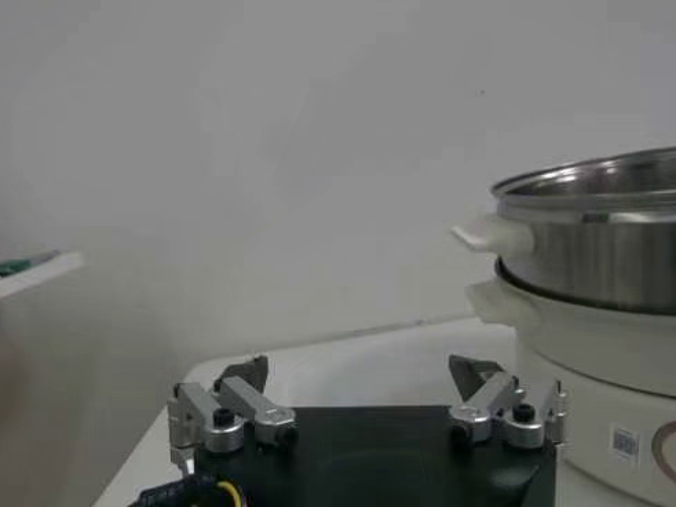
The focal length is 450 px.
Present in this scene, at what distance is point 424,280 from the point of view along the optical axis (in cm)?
68.8

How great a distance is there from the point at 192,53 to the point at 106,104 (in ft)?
0.48

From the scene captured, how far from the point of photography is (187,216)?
679mm

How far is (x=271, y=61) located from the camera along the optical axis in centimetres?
63.3

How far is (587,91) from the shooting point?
62.6cm

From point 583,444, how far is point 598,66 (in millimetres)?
523

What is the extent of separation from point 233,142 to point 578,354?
0.52 metres

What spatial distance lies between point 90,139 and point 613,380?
0.70 metres

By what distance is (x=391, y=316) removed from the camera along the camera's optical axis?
2.297 ft

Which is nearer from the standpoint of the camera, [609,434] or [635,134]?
[609,434]

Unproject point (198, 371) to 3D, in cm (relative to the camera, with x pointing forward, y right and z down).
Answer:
(67.1, -20.8, 17.6)

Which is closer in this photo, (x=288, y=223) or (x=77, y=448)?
(x=288, y=223)

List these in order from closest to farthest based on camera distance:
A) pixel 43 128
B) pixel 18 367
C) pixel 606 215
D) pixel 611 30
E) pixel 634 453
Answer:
pixel 606 215 → pixel 634 453 → pixel 611 30 → pixel 43 128 → pixel 18 367

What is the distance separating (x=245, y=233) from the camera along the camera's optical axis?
0.68 meters

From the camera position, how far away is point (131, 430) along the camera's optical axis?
74.5cm

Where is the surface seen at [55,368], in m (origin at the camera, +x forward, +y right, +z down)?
(0.727, -0.460, 0.187)

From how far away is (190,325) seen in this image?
27.97 inches

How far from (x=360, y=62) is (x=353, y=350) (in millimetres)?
404

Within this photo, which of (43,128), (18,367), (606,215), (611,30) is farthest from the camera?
(18,367)

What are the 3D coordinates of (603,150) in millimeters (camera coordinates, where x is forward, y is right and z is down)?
(642, 379, -146)

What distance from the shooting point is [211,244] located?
0.69 m

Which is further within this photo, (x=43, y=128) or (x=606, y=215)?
(x=43, y=128)

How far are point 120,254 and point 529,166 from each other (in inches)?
24.56
